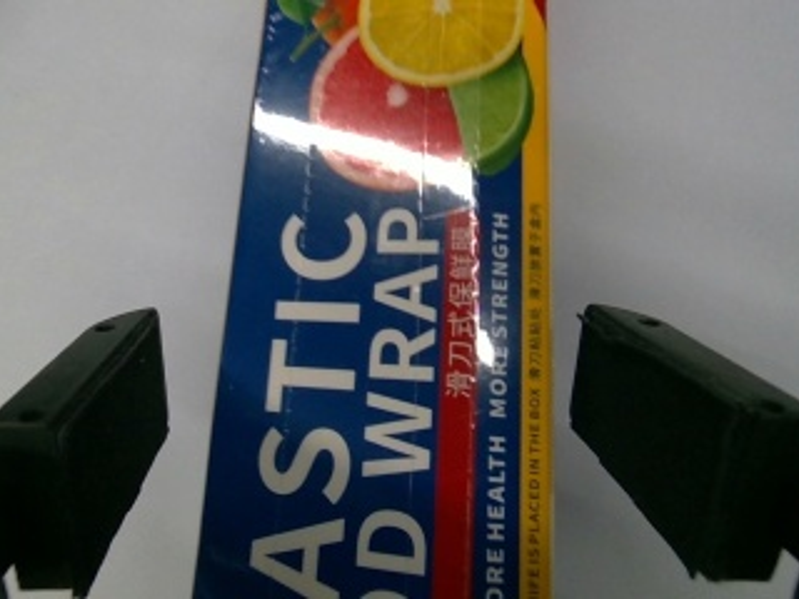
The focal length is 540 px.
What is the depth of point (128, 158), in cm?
16.3
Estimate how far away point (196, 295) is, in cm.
15.0
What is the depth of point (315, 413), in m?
0.084
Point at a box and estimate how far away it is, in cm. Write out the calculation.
Location: (378, 500)
Edges: (228, 299), (548, 299)
Size in the image = 548 - 228 = 320 px
Actual size ≈ 5.1 cm
Distance from the camera = focal length · actual size / size in the image = 540 · 5.1 / 320 = 8.6 cm
